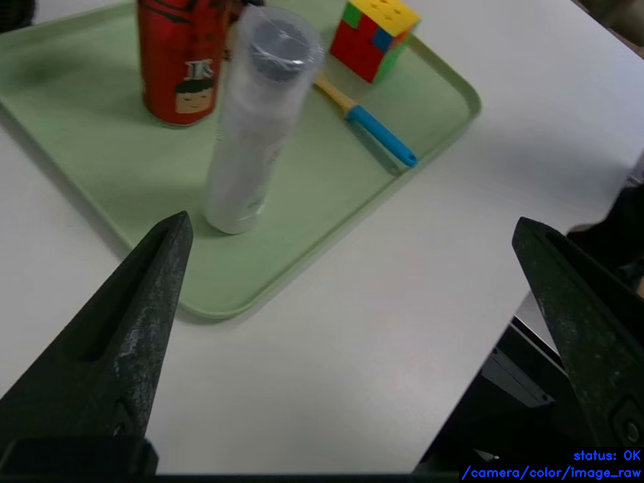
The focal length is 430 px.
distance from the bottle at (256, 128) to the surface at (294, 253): 12cm
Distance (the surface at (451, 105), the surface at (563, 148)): 14cm
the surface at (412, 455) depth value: 27cm
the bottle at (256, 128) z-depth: 21cm
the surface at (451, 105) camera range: 45cm
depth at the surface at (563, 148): 48cm
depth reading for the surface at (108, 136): 31cm
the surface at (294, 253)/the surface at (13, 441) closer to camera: the surface at (13, 441)
